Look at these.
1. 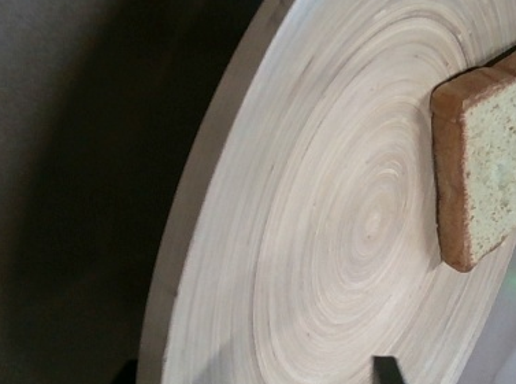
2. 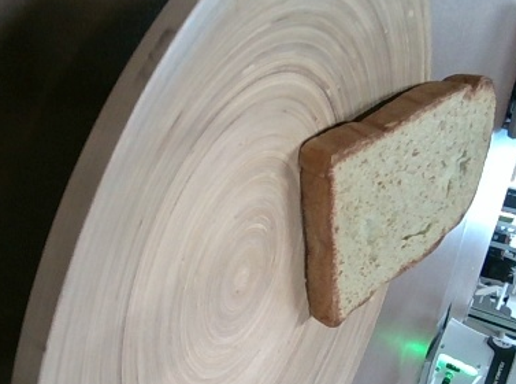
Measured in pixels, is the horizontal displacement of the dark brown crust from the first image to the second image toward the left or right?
left

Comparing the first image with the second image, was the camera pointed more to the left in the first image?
yes

